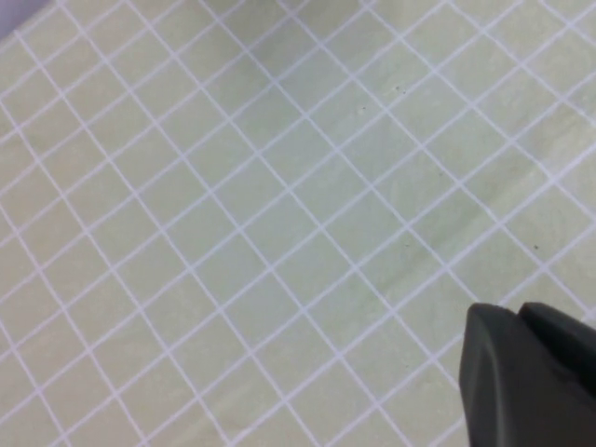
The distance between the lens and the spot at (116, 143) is 18.7 inches.
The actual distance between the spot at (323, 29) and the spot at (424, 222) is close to 7.2 inches.
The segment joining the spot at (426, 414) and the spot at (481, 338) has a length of 11.4 inches.
